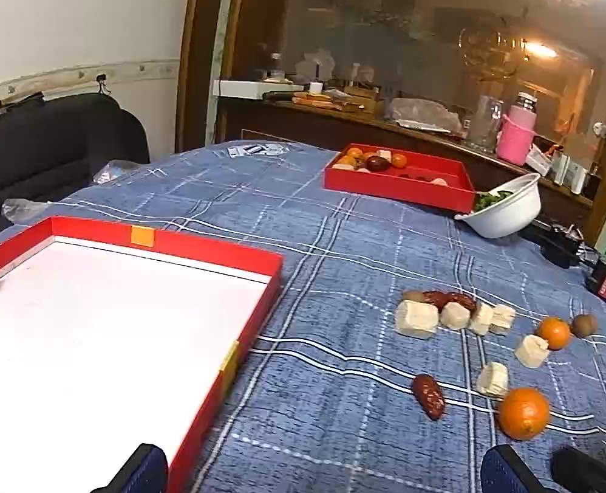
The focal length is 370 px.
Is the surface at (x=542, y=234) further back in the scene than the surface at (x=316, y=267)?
yes
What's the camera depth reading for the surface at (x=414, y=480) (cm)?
15.8 cm
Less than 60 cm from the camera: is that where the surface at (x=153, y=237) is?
yes
